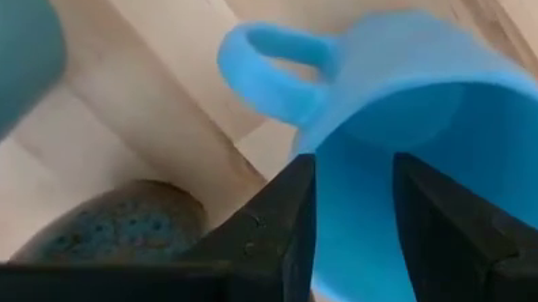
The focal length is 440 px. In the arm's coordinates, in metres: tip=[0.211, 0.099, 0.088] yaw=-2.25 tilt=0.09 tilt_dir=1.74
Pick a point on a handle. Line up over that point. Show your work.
Handle: pixel (276, 91)
Where the gripper would land: (355, 44)
Error right in the picture ~ -0.022 m
Error up in the picture ~ 0.013 m (as if seen from straight overhead; perspective puts the point's pixel below the landing spot)
Picture right, in the arm's axes = (cos(yaw), sin(yaw)) = (cos(-2.25), sin(-2.25)) = (-0.628, -0.778)
Picture up, in the arm's axes = (-sin(yaw), cos(yaw)) = (0.778, -0.628)
Move = error right * picture right + error up * picture up = -0.022 * (-0.628, -0.778) + 0.013 * (0.778, -0.628) = (0.024, 0.009) m
New position = tip + move = (0.211, 0.099) + (0.024, 0.009) = (0.235, 0.108) m
Distance to move = sqrt(0.024**2 + 0.009**2) = 0.026 m
Lined up already (within 0.02 m)? 0.026 >= 0.02, so no
